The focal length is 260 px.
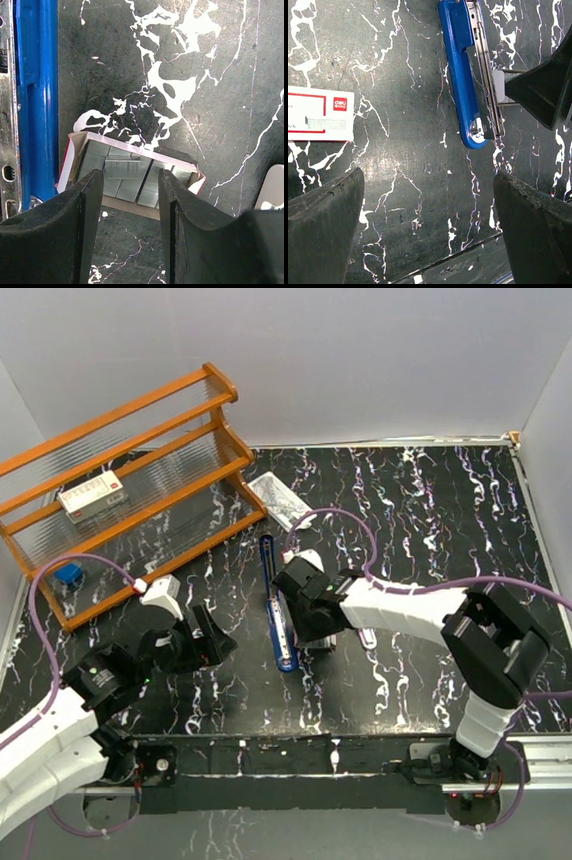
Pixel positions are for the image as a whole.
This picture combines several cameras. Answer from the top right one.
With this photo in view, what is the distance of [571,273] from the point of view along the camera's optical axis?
0.221 feet

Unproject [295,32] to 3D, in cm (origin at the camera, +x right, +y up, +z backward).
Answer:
(-9.6, 7.8, -18.2)

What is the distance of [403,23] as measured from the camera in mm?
226

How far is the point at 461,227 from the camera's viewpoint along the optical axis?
0.950 ft

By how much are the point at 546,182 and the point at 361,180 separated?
31.6 centimetres

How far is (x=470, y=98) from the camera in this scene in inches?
10.41

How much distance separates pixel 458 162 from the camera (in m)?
0.28

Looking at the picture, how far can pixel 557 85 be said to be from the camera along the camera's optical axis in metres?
0.23

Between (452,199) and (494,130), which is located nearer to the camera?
(494,130)

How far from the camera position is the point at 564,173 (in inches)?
15.88

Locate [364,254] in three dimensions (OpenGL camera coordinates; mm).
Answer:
(-59, -101, -228)

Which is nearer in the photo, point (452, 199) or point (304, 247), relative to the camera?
point (304, 247)

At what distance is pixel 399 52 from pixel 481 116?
0.10 meters

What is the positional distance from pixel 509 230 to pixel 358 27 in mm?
185

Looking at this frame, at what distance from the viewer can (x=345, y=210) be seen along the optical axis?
11.9cm

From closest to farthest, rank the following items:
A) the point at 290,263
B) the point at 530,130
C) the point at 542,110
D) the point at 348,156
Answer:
the point at 290,263
the point at 348,156
the point at 542,110
the point at 530,130

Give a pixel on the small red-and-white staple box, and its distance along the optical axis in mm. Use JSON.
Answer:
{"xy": [298, 111], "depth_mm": 174}

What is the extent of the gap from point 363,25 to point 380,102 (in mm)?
63
